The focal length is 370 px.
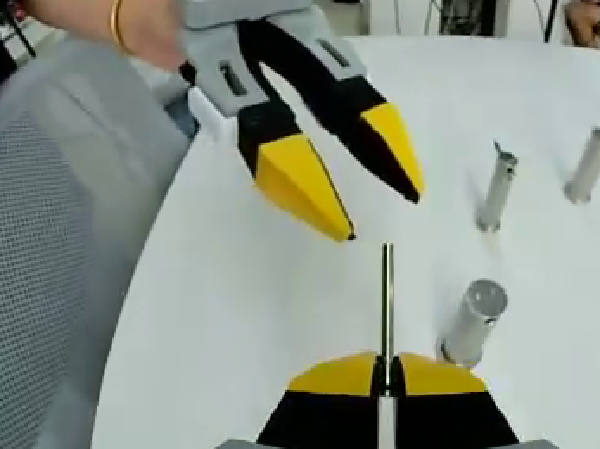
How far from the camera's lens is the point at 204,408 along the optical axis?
0.608 ft

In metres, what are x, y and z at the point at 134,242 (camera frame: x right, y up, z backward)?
(-0.152, -0.019, -0.310)

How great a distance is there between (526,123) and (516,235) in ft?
0.527

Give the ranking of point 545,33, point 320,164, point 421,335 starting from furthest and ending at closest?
point 545,33 → point 421,335 → point 320,164

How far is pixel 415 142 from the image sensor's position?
12.32 inches

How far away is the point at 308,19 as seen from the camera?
0.183m

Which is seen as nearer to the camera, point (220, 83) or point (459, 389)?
point (459, 389)

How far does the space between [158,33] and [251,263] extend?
0.164 meters

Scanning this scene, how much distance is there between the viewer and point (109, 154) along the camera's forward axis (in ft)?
0.981

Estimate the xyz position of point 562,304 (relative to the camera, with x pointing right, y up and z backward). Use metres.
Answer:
(0.162, -0.056, -0.185)

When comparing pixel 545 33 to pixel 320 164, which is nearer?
pixel 320 164

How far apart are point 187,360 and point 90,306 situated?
0.379 ft

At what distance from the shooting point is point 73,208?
258 mm

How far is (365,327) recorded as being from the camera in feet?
0.675

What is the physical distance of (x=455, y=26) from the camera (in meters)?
2.037

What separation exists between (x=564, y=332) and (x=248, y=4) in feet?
0.850

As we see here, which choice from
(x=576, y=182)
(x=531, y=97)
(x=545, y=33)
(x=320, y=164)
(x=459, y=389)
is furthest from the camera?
(x=545, y=33)

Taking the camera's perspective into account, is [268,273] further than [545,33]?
No

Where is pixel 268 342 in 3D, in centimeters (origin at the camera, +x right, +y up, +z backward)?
(-2.0, -6.9, -20.8)

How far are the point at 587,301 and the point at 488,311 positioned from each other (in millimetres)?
119

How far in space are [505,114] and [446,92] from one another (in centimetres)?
7.3

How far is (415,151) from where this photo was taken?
304 mm

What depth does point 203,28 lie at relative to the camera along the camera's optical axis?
16.3cm
